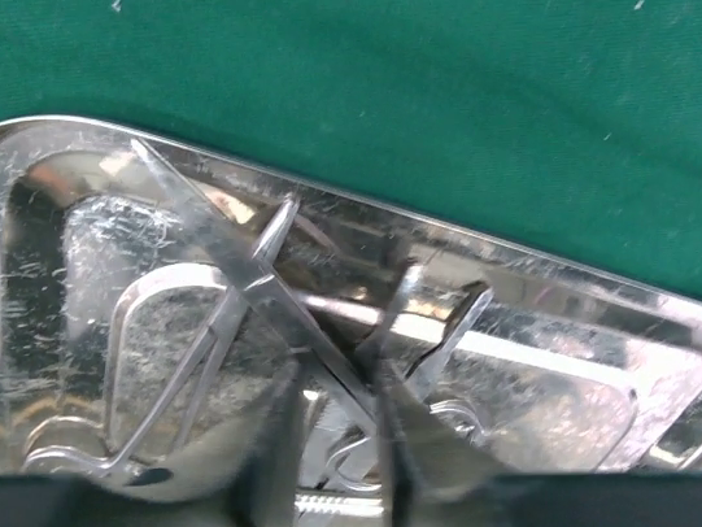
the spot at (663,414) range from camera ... 0.165 metres
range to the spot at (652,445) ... 0.173 metres
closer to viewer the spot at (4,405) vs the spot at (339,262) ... the spot at (339,262)
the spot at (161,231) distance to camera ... 0.127 metres
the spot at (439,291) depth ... 0.138 metres
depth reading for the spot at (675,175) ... 0.122 metres
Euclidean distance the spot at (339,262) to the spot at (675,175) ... 0.086 metres
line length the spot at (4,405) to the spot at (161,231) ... 0.083 metres
